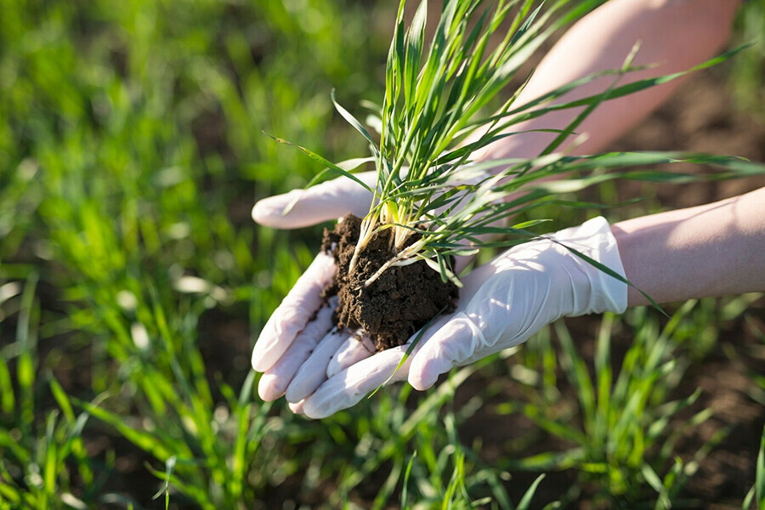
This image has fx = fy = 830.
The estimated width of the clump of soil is 0.078 m.
